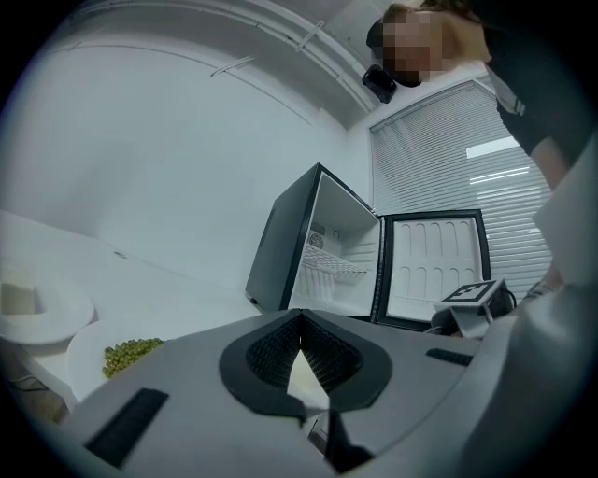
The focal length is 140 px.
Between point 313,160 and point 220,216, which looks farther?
point 313,160

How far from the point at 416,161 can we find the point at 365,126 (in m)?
0.827

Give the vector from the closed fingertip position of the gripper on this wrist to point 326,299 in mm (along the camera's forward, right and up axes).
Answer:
(522, 122, -231)

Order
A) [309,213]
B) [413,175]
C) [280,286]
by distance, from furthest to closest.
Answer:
1. [413,175]
2. [309,213]
3. [280,286]

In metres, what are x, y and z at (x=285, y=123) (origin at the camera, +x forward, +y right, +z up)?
(0.884, -0.103, 0.874)

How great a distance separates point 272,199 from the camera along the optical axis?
2.435 feet

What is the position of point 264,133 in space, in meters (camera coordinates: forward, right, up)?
(0.776, -0.222, 0.693)

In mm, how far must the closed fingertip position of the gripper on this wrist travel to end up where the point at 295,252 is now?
225

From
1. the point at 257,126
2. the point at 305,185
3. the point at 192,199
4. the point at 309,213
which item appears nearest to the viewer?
the point at 309,213

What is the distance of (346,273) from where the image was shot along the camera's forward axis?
2.106 feet

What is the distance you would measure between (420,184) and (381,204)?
0.835ft

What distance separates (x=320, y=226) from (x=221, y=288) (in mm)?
521

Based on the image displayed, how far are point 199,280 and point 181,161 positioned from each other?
55.6 cm

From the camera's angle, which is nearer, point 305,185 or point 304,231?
point 304,231

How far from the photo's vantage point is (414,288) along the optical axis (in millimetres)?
407

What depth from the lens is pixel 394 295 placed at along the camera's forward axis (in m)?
0.441

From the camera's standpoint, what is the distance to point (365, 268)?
568mm

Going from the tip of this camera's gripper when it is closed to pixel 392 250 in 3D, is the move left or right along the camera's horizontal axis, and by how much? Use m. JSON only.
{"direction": "right", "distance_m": 0.365}

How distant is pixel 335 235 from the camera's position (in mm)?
720

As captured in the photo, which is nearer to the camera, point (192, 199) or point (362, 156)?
point (192, 199)

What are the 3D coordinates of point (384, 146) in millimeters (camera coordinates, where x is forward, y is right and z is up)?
(906, 684, 749)

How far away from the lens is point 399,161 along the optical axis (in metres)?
0.761

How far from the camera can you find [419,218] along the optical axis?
1.561 feet

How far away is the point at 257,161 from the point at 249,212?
31.2 cm

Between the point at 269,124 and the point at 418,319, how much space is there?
1.303 meters

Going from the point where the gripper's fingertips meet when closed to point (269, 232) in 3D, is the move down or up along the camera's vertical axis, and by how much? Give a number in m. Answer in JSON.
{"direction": "up", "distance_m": 0.079}

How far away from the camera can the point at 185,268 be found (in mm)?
482
